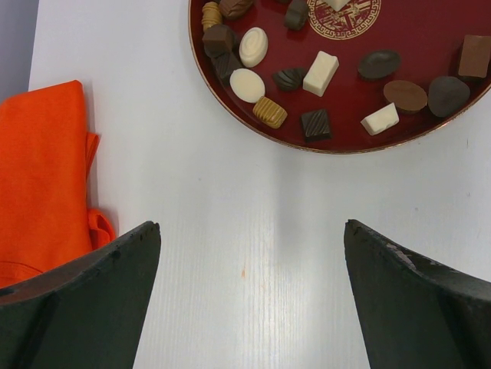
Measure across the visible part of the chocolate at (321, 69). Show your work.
Real size ≈ 3.7 cm
Opposite edges: (310, 92), (330, 55)
Size in pixels = √((330 − 310)² + (92 − 55)²) = 42 px
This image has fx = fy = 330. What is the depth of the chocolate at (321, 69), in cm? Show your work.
Distance = focal length × real size ÷ size in pixels = 330 × 3.7 ÷ 42 = 29.1 cm
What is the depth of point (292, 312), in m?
0.30
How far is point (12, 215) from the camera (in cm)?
35.5
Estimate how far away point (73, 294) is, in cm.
7.7
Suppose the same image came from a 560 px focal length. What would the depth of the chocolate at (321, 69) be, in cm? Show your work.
Distance = focal length × real size ÷ size in pixels = 560 × 3.7 ÷ 42 = 49.3 cm
